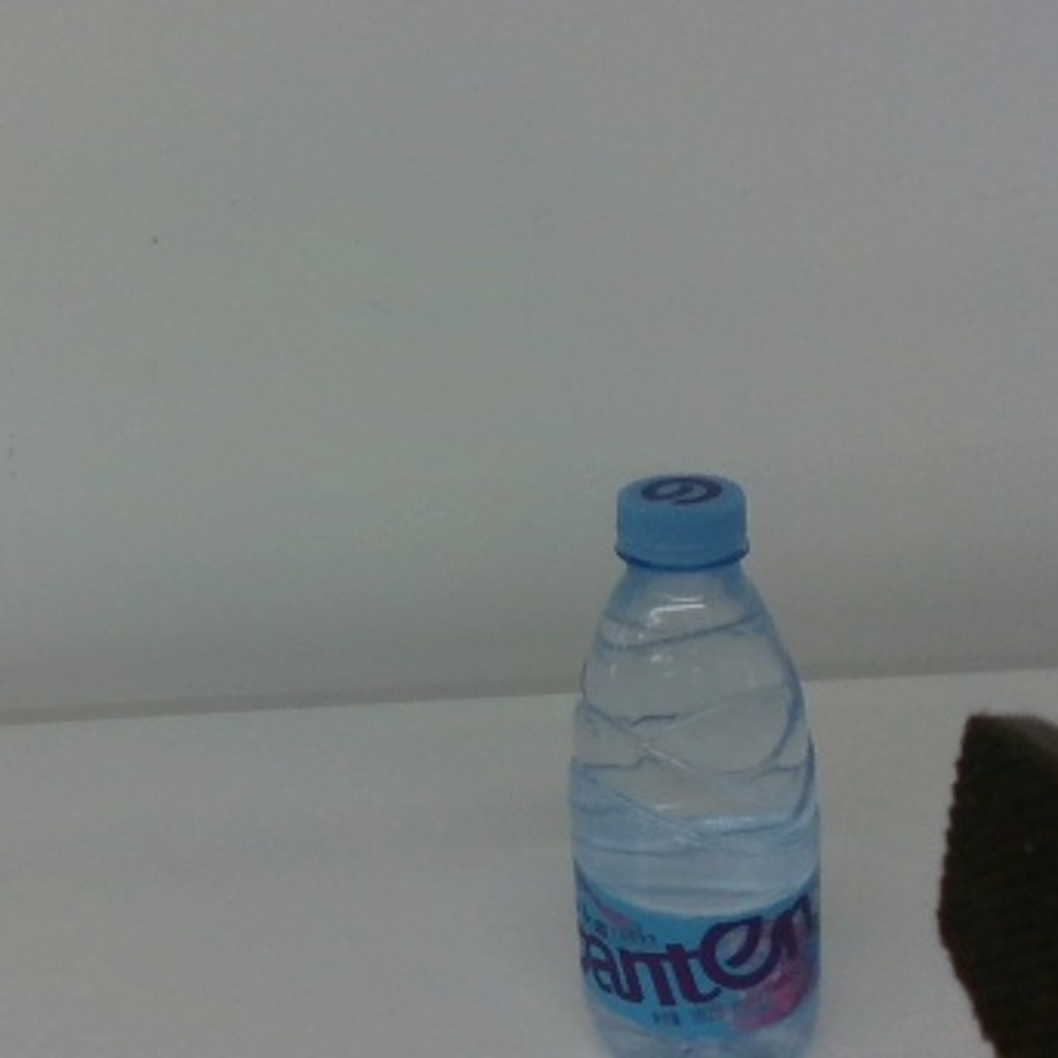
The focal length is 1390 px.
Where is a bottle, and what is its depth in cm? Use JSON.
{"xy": [695, 809], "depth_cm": 34.4}
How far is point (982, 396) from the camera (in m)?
0.603
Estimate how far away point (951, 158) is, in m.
0.570
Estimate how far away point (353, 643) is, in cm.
65.8
